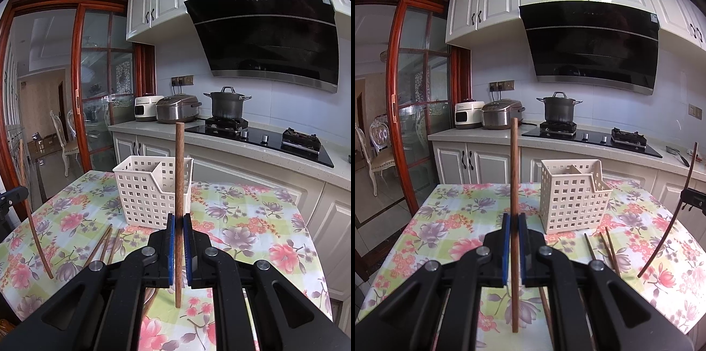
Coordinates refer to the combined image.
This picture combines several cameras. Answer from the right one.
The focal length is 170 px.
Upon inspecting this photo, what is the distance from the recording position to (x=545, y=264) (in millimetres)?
69

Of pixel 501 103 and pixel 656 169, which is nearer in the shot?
pixel 656 169

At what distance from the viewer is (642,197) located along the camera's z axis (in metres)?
0.51

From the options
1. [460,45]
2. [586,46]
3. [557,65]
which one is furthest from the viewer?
[460,45]

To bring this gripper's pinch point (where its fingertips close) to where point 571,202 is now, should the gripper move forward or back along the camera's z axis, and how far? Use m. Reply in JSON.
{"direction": "forward", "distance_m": 0.198}

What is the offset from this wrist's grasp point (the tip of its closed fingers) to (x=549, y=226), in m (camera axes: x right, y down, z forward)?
(0.056, 0.073, 0.218)

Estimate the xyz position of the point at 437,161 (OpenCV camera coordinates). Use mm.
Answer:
(-742, -111, 1188)

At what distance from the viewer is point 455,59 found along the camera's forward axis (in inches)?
48.89

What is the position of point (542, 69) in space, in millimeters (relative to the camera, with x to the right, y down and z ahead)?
(109, -783, 1061)

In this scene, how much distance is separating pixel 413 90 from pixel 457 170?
2.634 feet

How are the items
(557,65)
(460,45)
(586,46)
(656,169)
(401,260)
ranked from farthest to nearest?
1. (460,45)
2. (557,65)
3. (586,46)
4. (656,169)
5. (401,260)

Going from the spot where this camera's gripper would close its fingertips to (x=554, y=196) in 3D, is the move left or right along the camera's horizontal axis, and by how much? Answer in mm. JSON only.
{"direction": "right", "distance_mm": 58}

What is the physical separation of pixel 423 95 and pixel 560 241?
1494 millimetres

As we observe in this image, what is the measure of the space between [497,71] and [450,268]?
162.4 centimetres

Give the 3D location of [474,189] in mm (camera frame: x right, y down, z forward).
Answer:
(-189, 45, 540)

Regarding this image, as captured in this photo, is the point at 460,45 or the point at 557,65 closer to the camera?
the point at 557,65

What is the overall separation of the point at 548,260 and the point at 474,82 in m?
1.77

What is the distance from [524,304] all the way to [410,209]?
1.43 m

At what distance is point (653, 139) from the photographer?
1.05 m

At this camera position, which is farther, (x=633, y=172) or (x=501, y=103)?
(x=501, y=103)

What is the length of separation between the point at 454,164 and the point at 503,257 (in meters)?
1.19

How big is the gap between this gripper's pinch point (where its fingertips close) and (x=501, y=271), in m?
0.07

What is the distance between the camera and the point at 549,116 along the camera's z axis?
0.98 metres

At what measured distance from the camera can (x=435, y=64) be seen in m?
1.09

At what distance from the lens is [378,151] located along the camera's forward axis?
82.37 inches

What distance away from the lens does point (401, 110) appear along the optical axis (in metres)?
0.93

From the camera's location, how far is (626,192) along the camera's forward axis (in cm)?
54.5
